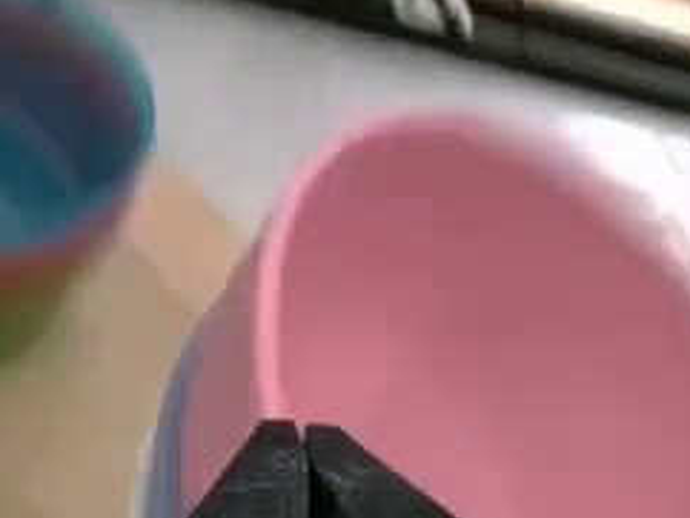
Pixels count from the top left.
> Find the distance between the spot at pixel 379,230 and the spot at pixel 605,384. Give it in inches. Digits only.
2.8
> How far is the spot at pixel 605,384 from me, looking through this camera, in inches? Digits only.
8.9
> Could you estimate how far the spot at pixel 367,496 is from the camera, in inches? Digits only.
3.3
